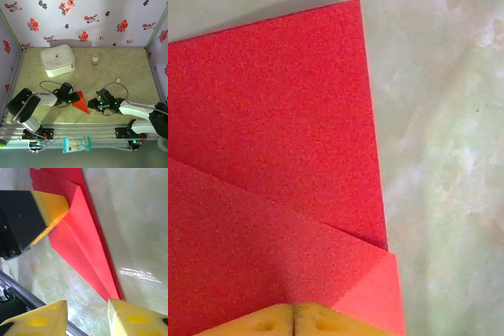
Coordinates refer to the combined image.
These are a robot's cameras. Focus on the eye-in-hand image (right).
(1) What is the distance between the camera and pixel [476, 93]?
Solution: Maybe 140 mm.
(2) Of pixel [415, 228] and the layered red paper plane seen at [191, 175], is the latter farther from the camera?
Solution: No
(3) How far does the camera sit from pixel [414, 106]?
Solution: Pixel [414, 106] sits about 116 mm away.
(4) Give the 3D distance separating pixel [263, 179] and the layered red paper plane seen at [191, 175].
Solution: Just about 16 mm.
